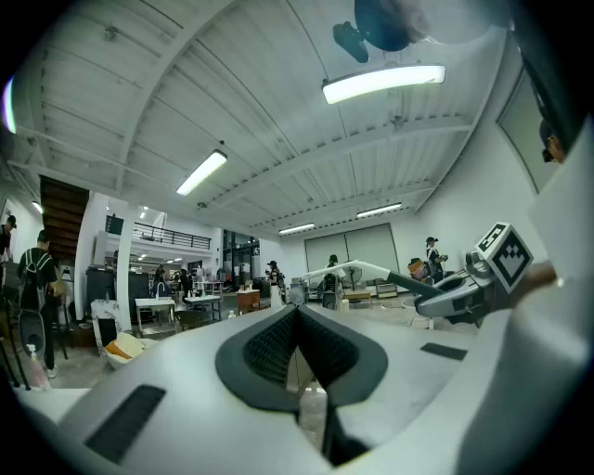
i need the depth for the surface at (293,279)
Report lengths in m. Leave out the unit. 5.546
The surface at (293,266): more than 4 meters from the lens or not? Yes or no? Yes
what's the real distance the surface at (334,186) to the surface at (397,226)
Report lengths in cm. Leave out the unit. 334.6
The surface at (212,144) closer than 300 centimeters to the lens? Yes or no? Yes
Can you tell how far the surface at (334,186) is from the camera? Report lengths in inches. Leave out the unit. 113.6
